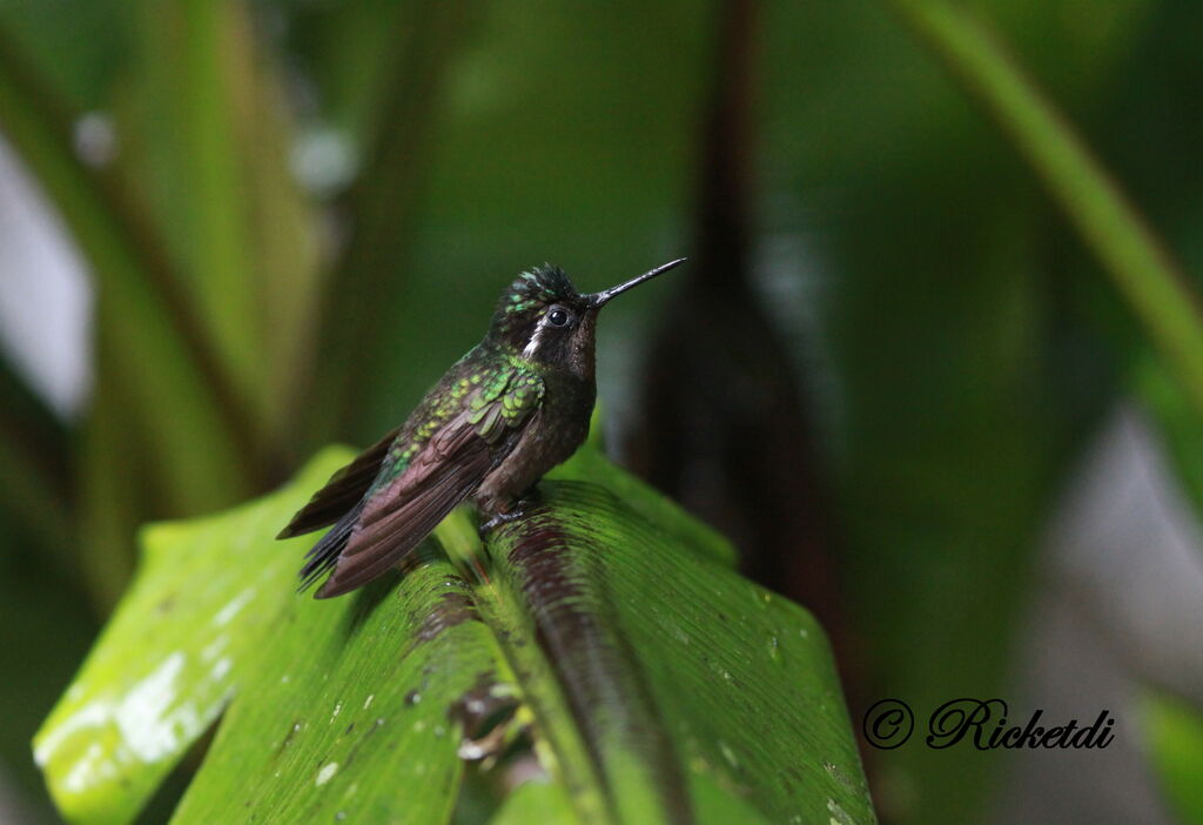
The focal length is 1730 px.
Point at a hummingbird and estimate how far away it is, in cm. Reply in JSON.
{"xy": [468, 434], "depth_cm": 33.4}
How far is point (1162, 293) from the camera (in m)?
0.41
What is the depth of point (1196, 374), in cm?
40.8
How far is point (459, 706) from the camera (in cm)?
26.8
